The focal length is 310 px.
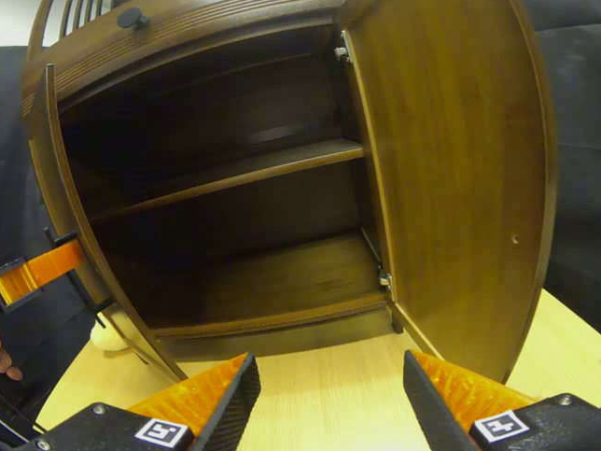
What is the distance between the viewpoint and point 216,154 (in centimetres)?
71.3

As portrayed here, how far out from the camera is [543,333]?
34.5cm

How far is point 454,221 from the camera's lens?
225 mm

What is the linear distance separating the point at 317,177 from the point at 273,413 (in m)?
0.620

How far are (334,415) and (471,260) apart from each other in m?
0.364

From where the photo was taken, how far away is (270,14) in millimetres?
316

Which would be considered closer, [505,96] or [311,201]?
[505,96]

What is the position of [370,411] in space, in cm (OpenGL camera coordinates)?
(10.0, -32.8, -37.0)

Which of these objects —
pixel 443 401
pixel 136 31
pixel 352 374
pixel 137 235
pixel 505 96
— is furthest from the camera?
pixel 137 235

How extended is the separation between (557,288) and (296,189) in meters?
0.818

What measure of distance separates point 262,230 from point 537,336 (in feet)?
2.350

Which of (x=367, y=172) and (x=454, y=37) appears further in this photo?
(x=367, y=172)

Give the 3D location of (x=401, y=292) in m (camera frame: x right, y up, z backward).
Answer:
(0.153, -0.117, -0.425)

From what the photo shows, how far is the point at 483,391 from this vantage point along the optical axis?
0.263 feet

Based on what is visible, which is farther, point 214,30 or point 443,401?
point 214,30

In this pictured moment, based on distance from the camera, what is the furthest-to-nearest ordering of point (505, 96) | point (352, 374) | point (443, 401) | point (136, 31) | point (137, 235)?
1. point (137, 235)
2. point (352, 374)
3. point (136, 31)
4. point (505, 96)
5. point (443, 401)

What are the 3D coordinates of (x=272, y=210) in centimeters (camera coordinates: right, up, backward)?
(-7.7, 4.6, -80.4)

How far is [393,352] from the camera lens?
484 mm

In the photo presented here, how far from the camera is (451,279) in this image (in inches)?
9.95

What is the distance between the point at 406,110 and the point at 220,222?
2.137ft

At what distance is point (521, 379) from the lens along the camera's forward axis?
0.958 ft

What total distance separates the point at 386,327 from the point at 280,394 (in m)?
0.260

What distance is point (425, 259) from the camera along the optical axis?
0.308 meters
